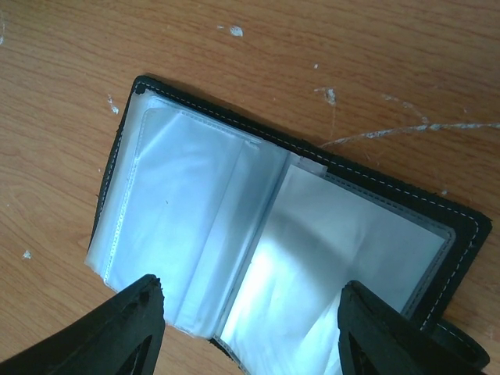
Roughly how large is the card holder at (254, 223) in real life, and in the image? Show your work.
True size ≈ 15.9 cm
Edges: (101, 185), (436, 322)
Size in the image = √((436 − 101)² + (322 − 185)²) = 362 px
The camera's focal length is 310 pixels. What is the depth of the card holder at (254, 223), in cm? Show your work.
Distance from the camera = focal length × true size / size in the image = 310 × 15.9 / 362 = 13.6 cm
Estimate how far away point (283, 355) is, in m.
0.122
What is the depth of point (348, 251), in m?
0.110
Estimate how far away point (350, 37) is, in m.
0.114
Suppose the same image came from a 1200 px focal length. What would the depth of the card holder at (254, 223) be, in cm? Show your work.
Distance from the camera = focal length × true size / size in the image = 1200 × 15.9 / 362 = 52.7 cm
